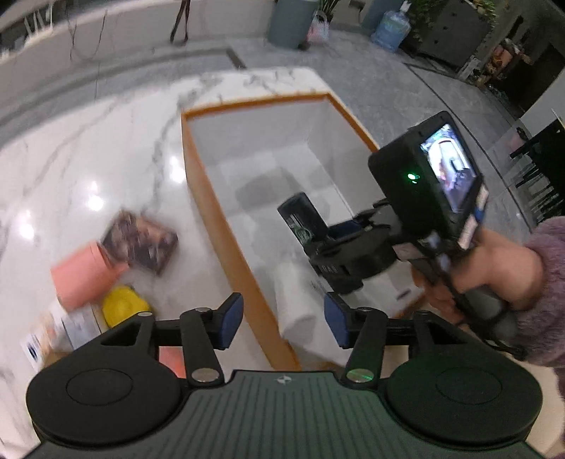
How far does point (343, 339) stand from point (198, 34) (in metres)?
1.75

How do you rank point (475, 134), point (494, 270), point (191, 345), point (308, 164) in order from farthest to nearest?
point (475, 134) > point (308, 164) > point (494, 270) > point (191, 345)

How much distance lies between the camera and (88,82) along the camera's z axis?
908 mm

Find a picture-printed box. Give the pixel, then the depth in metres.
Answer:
[141, 242], 0.276 metres

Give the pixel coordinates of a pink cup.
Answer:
[83,276]

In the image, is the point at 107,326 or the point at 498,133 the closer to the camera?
the point at 107,326

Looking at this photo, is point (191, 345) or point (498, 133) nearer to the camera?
point (191, 345)

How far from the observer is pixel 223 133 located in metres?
0.32

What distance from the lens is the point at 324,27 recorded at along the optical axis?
4.466ft

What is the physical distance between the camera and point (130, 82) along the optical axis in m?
0.96

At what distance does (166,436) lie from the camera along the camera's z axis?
37 mm

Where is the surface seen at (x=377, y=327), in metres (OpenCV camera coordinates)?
(0.033, 0.033, 0.086)

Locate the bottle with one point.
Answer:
[303,220]

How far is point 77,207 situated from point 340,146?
0.40 metres

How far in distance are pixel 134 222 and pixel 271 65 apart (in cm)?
131.8

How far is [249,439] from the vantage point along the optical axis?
0.04 metres

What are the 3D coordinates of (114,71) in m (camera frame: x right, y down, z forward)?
(-0.900, -0.867, 0.972)

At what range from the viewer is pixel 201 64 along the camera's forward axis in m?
1.11

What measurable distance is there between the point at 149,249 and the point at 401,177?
0.27 m

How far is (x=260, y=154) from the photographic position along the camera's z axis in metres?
0.40

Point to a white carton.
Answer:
[296, 300]
